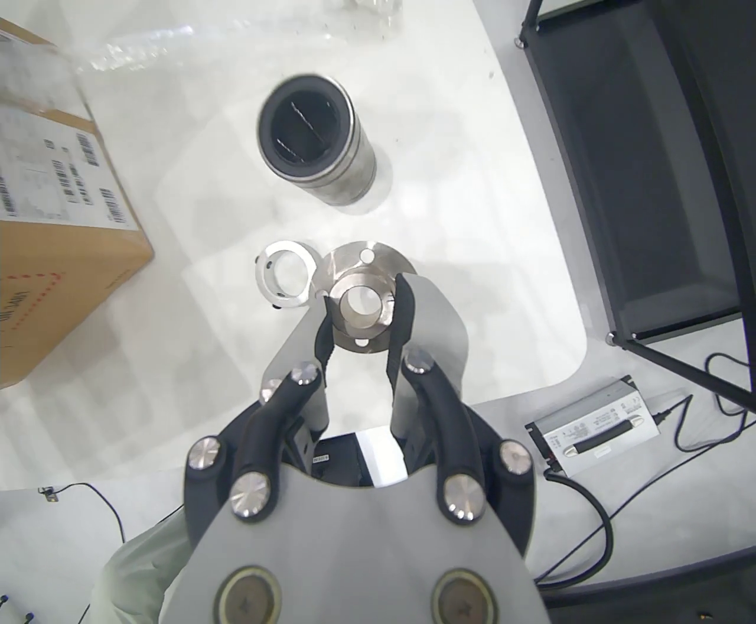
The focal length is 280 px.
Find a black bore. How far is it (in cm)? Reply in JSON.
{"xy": [315, 147], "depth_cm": 18.6}
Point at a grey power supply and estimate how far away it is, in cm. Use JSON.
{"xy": [594, 426], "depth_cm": 66.3}
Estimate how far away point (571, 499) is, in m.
0.757
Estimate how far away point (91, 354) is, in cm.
28.4
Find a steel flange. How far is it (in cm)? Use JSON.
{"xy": [362, 299], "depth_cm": 12.7}
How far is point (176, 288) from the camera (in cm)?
24.8
